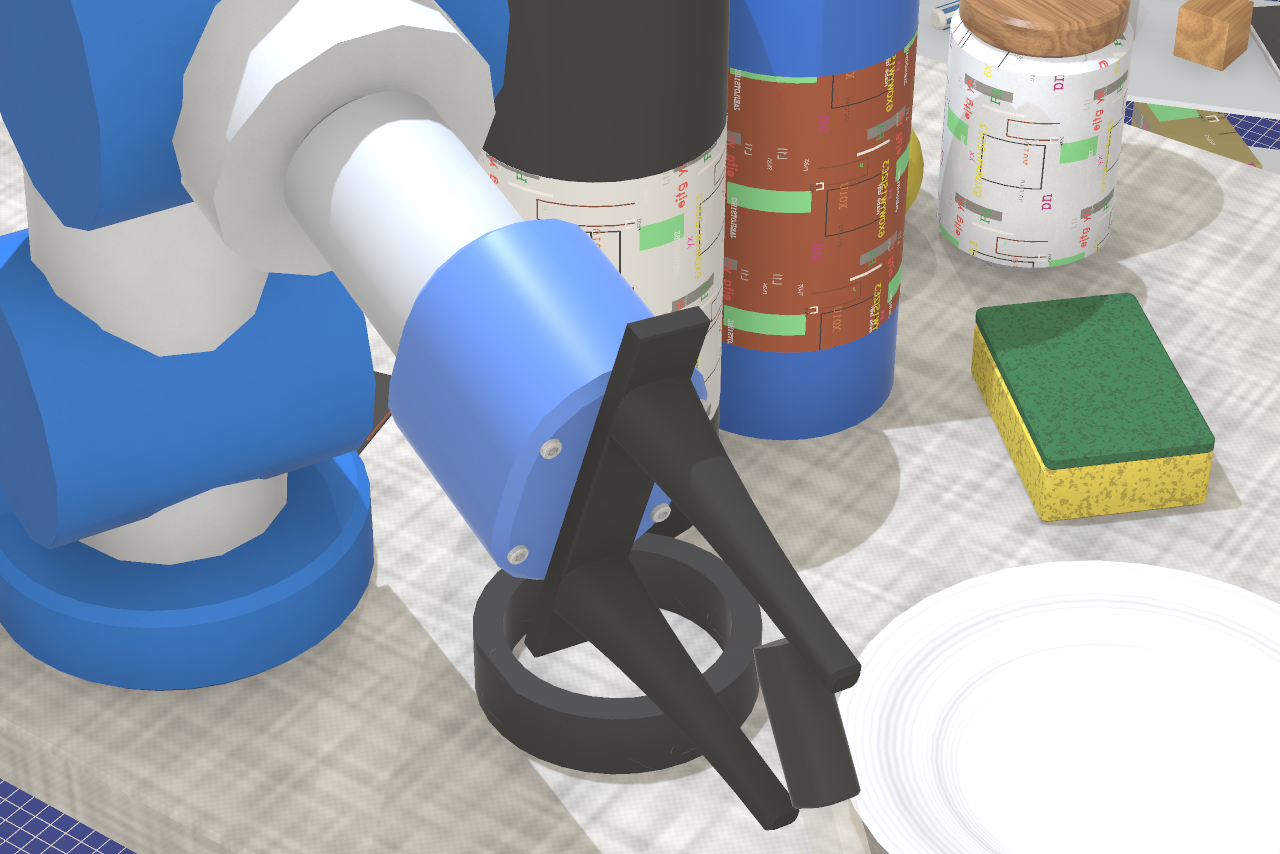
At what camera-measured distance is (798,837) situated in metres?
0.941

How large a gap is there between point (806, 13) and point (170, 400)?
25.0 centimetres

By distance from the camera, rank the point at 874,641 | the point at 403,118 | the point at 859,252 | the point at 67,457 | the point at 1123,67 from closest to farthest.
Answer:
the point at 403,118 < the point at 67,457 < the point at 874,641 < the point at 859,252 < the point at 1123,67

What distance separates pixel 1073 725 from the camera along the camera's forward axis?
3.207 ft

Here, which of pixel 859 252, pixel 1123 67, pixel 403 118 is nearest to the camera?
pixel 403 118

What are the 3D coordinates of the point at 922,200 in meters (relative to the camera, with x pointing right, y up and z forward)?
(0.118, 0.094, 1.242)

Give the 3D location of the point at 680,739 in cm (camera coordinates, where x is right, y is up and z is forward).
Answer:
(1.3, -10.1, 96.1)

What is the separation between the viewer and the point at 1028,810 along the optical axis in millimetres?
946

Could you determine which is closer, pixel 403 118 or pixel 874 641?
pixel 403 118

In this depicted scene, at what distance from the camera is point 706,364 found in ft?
3.383

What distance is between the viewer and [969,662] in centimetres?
99.4

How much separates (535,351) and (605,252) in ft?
1.077

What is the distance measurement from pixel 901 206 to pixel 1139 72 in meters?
1.617

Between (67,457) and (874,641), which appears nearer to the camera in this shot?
(67,457)

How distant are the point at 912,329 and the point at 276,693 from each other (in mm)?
313

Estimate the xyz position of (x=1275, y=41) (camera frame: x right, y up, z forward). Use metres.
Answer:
(0.570, 0.346, 2.669)

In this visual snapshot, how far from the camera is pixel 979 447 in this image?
1105 millimetres

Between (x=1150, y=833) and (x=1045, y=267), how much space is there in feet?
1.045

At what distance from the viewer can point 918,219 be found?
1.230 meters

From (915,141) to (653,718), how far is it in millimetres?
339

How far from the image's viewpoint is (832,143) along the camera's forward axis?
103.3cm

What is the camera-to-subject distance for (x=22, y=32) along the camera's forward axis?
29.47 inches

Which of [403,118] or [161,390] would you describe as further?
[161,390]
